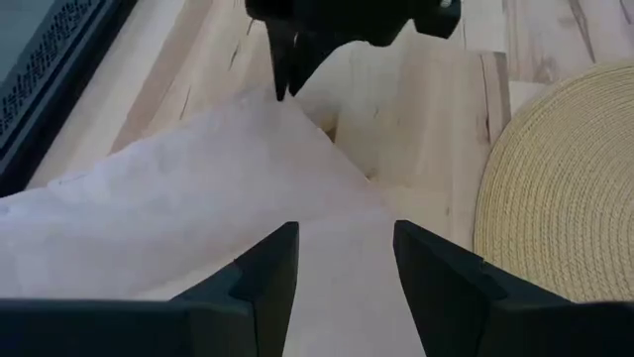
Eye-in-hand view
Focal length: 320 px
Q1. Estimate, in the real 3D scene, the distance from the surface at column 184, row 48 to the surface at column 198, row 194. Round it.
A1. 15 centimeters

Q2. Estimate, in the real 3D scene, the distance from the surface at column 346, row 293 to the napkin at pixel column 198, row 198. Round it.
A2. 12 centimeters

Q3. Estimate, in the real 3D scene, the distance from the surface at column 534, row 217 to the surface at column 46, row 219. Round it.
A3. 34 centimeters

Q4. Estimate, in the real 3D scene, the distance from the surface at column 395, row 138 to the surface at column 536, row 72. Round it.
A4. 13 centimeters

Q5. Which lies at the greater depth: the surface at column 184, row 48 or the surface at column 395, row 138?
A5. the surface at column 184, row 48

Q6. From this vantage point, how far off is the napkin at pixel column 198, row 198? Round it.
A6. 23 centimeters

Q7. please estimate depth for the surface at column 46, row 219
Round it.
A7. 23 centimeters

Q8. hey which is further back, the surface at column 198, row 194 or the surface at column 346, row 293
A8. the surface at column 198, row 194

